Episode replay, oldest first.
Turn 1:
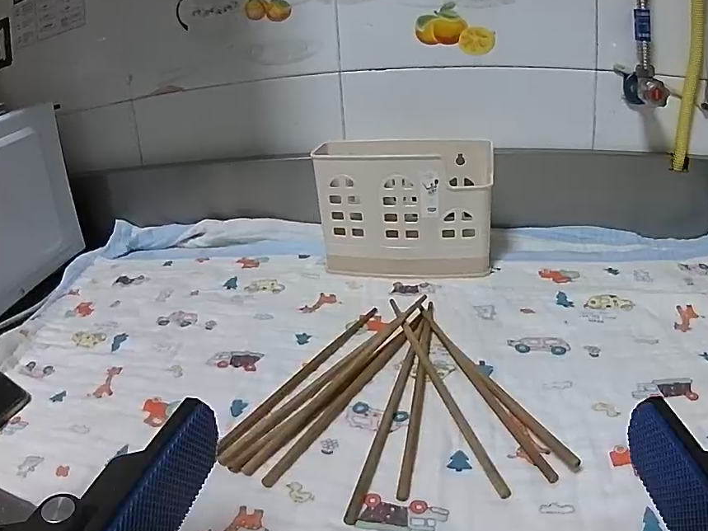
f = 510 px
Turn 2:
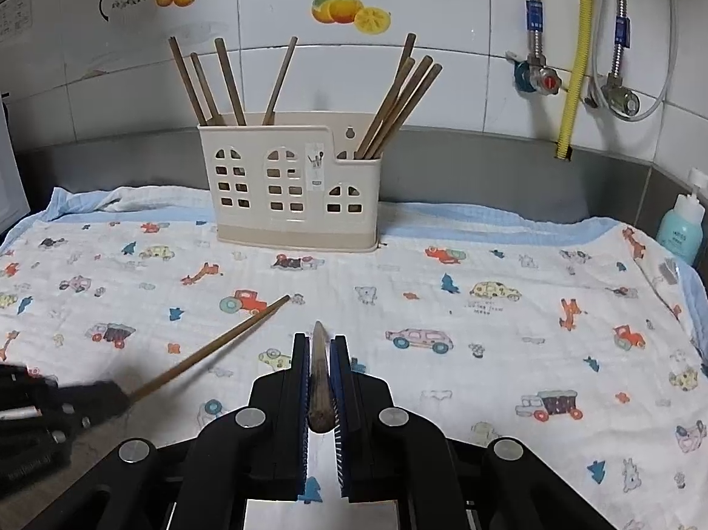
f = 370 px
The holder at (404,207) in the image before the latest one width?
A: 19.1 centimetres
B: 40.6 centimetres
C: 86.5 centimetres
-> A: 19.1 centimetres
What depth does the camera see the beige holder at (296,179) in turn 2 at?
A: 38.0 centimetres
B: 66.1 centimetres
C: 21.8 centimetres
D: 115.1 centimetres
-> A: 38.0 centimetres
